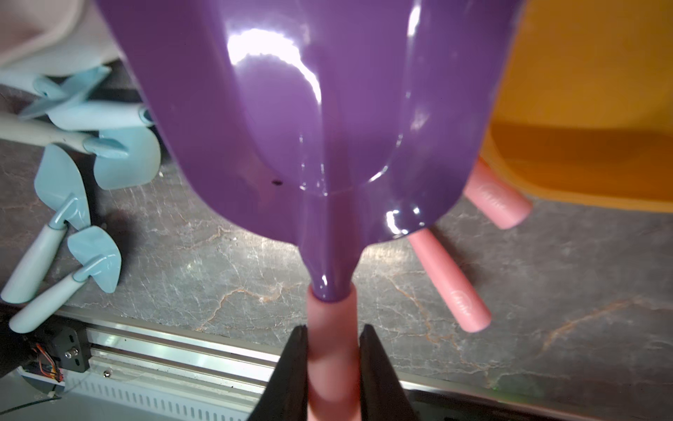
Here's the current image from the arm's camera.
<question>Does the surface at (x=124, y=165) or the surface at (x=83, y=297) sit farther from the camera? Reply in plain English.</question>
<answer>Between the surface at (x=83, y=297) and the surface at (x=124, y=165), the one that lies farther from the camera is the surface at (x=83, y=297).</answer>
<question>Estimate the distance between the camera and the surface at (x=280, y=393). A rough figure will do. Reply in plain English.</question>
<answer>The surface at (x=280, y=393) lies at roughly 6 cm from the camera.</answer>
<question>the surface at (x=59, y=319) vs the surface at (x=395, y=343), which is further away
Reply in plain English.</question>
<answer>Of the surface at (x=59, y=319) and the surface at (x=395, y=343), the camera is farther from the surface at (x=59, y=319).</answer>
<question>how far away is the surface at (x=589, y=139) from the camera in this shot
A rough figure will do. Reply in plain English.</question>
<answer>The distance from the camera to the surface at (x=589, y=139) is 17 cm.</answer>
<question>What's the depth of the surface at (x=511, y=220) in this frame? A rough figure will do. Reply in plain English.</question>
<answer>Judging by eye, the surface at (x=511, y=220) is 16 cm from the camera.</answer>
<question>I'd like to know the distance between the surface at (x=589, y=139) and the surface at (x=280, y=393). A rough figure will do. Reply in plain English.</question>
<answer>Straight-line distance, the surface at (x=589, y=139) to the surface at (x=280, y=393): 25 cm.</answer>
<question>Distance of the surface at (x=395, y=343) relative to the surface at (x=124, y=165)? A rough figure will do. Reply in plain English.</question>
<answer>The estimated distance from the surface at (x=395, y=343) to the surface at (x=124, y=165) is 32 cm.</answer>
